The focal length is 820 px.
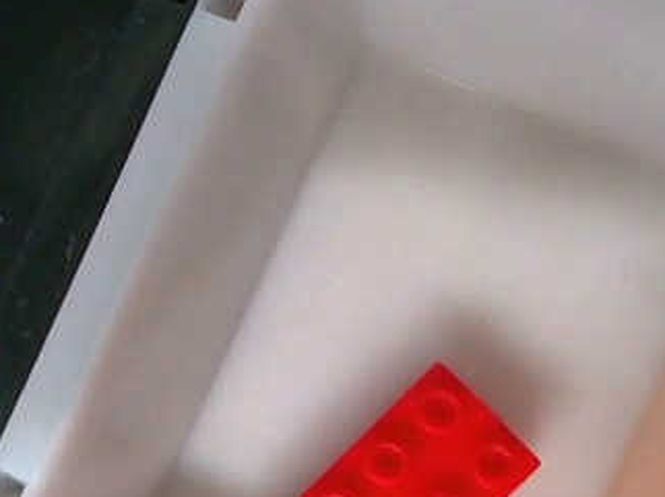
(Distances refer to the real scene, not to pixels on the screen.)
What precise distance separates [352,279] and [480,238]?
3.3 centimetres

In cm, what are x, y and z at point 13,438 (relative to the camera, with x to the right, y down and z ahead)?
(-5.3, 3.1, 13.0)

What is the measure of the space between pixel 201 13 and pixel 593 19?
6.8 centimetres

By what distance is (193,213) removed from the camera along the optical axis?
5.61 inches

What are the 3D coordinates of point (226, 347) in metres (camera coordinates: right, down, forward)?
(-0.027, 0.025, 0.202)

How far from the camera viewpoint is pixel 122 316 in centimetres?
13.3

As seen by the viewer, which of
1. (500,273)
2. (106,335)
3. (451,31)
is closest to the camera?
(106,335)

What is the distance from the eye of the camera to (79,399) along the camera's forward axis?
131 mm

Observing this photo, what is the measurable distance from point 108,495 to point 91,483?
14 mm

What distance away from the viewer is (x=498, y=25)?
163 mm

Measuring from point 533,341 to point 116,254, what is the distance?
0.107 meters

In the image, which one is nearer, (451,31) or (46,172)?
(451,31)

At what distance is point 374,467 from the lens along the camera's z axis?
0.174 metres

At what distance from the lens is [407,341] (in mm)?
199

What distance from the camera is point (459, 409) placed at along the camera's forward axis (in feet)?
0.574

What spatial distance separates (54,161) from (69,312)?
9.6 cm

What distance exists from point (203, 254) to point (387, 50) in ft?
0.256

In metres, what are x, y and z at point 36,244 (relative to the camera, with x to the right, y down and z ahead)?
(-0.050, -0.001, 0.134)

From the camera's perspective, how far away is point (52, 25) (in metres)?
0.221

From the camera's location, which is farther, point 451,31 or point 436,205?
point 436,205

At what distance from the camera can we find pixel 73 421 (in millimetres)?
131

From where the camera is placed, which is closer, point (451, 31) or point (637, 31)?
point (637, 31)

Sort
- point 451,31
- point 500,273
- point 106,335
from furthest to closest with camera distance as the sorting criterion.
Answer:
point 500,273 > point 451,31 > point 106,335
